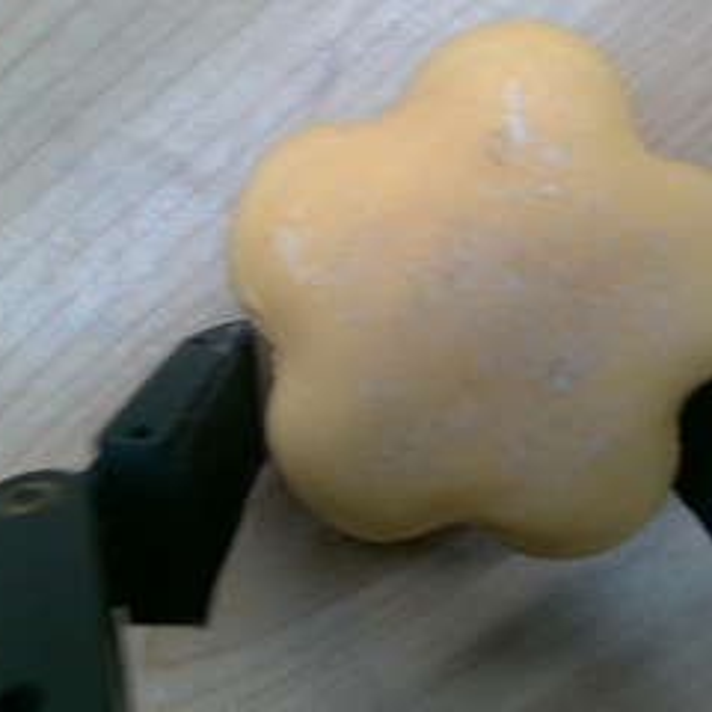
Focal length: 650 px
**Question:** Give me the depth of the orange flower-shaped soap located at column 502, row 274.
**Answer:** It's roughly 6.3 cm from the lens.

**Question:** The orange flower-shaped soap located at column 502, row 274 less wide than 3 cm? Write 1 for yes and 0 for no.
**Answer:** 0

